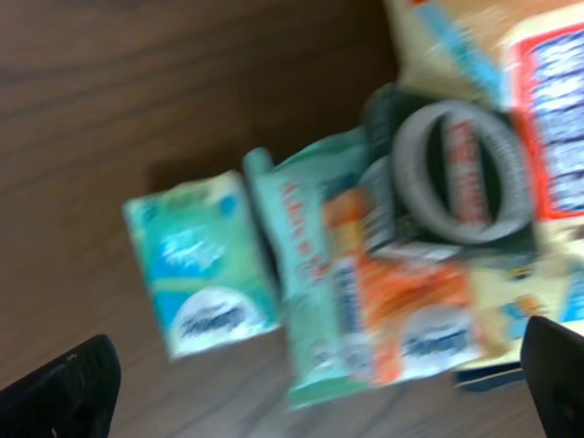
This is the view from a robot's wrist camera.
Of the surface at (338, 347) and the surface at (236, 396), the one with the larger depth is the surface at (236, 396).
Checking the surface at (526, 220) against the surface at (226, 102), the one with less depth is the surface at (526, 220).
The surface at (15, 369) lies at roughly 21.1 centimetres from the camera.
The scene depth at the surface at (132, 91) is 20.8 centimetres.
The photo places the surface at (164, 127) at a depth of 20.6 centimetres.
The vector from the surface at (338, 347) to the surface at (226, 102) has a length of 13.2 centimetres.
